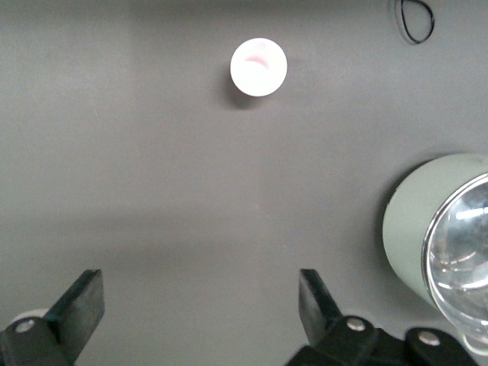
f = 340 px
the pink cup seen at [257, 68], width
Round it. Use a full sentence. The pink cup seen at [257, 68] is roughly 8 cm across.
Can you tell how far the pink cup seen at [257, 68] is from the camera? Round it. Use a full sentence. Measured from the camera, the pink cup seen at [257, 68] is 53 cm away.
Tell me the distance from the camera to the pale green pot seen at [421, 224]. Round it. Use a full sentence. In camera coordinates, the pale green pot seen at [421, 224] has a depth of 44 cm.
